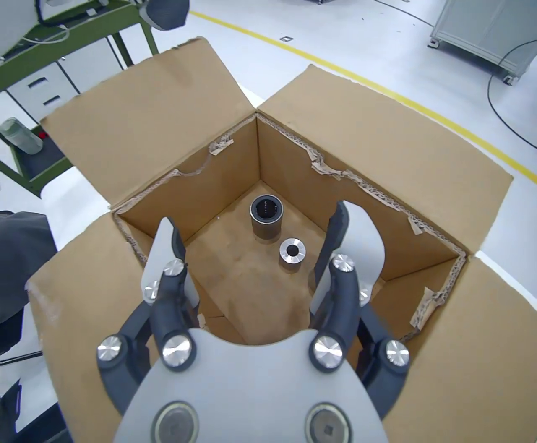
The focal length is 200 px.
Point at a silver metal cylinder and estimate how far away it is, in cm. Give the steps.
Pixel: (267, 208)
Opposite edges: (251, 217), (282, 217)
Size in the image = 282 − 251 = 31 px
Real size ≈ 4.6 cm
Depth = focal length × real size / size in the image = 200 × 4.6 / 31 = 29.7 cm
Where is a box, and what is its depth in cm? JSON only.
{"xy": [168, 137], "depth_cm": 23.6}
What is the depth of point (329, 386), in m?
0.050
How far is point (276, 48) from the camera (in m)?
1.989
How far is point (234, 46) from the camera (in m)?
2.043
